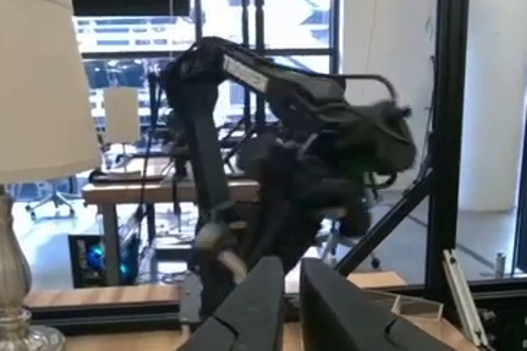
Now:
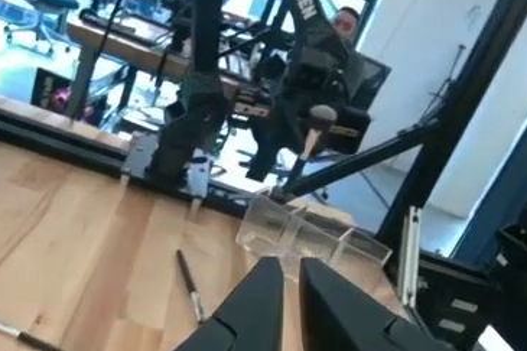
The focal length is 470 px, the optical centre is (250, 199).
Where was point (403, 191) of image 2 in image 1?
[431, 239]
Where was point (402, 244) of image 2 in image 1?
[451, 288]
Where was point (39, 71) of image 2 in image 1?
[70, 238]
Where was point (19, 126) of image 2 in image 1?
[80, 315]
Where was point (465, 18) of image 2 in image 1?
[426, 30]
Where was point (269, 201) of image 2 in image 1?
hidden
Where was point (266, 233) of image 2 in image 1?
hidden
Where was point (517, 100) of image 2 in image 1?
[506, 84]
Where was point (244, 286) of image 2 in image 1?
on the gripper
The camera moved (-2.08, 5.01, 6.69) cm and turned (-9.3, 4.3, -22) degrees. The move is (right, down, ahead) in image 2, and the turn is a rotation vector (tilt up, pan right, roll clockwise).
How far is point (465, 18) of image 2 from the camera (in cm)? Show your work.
Match in image 1: (426, 30)
Lens distortion: small
With the camera's turn undone = (426, 30) rotated by (9.3, -4.3, 22) degrees = (463, 23)
Parallax in y = 23 - 18 = 5 px, too small to triangulate
Depth ≈ 369.0 cm
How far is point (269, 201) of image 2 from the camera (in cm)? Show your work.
Match in image 1: hidden, so can't triangulate
Depth ≈ 62.9 cm
